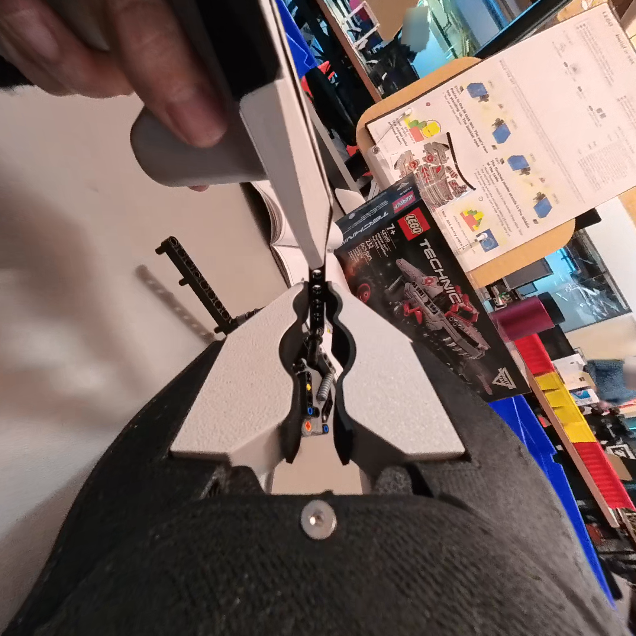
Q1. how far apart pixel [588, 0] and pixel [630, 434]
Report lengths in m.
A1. 5.732

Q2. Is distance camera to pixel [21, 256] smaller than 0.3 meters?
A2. Yes

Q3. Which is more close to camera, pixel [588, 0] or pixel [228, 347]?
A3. pixel [228, 347]

